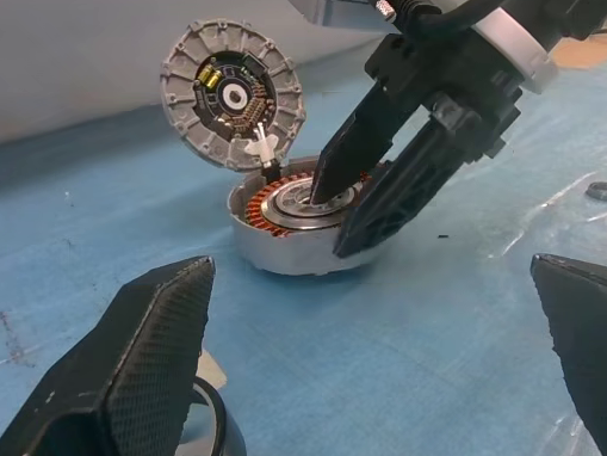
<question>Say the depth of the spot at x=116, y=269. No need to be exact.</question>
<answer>28 cm</answer>
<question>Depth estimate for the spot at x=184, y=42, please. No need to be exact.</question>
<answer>26 cm</answer>
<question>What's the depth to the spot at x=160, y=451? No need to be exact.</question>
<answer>7 cm</answer>
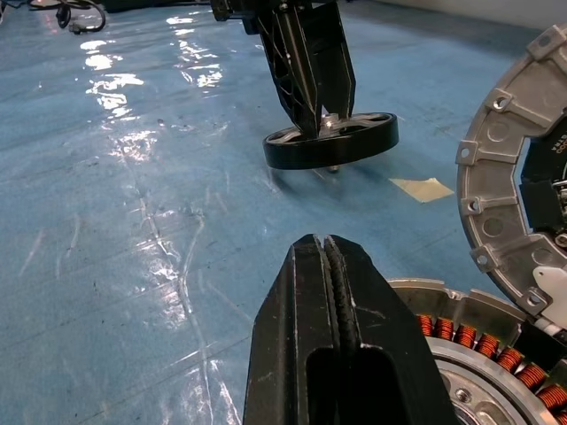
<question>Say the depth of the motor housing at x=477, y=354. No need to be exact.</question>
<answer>11 cm</answer>
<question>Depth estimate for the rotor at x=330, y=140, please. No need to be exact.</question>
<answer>20 cm</answer>
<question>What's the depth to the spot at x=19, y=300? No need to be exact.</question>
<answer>17 cm</answer>
